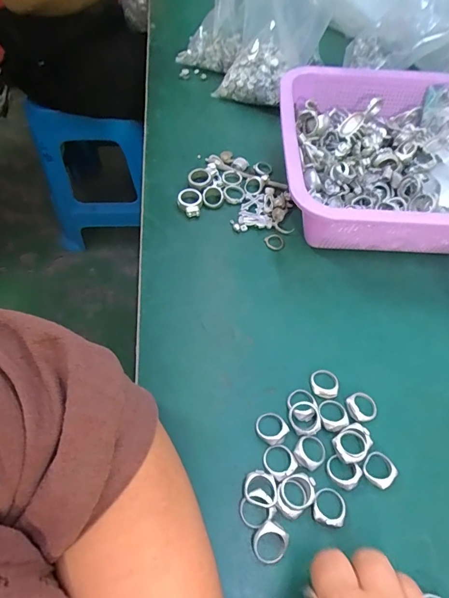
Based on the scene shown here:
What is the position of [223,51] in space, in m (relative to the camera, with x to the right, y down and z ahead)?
(-0.002, -0.352, 0.522)

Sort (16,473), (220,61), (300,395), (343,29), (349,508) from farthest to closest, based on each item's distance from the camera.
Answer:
(343,29), (220,61), (300,395), (349,508), (16,473)

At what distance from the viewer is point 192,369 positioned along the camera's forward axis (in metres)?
0.31

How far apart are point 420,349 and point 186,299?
8.44 inches

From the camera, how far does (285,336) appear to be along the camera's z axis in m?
0.33

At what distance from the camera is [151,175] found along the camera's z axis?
1.378 feet

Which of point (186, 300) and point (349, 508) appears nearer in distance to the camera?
point (349, 508)

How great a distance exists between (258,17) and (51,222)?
0.94m

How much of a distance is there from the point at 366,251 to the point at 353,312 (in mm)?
73

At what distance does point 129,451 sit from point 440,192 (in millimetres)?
370

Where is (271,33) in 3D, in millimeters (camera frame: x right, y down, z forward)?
(57, -323, 447)

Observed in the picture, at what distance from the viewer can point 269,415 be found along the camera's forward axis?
28.8 centimetres

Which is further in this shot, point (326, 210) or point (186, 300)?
point (186, 300)

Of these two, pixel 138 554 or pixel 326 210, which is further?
pixel 326 210

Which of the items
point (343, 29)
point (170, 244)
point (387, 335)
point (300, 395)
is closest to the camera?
point (300, 395)

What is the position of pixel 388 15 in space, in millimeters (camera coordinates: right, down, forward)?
(235, -406, 526)

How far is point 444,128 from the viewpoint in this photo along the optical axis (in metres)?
0.43

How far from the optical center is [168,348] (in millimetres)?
317

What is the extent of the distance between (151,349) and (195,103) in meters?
0.36

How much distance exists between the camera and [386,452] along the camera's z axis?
280 mm

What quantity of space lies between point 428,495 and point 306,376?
0.12m

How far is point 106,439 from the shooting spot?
18.1 cm

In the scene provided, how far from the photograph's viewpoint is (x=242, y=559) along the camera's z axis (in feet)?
0.79
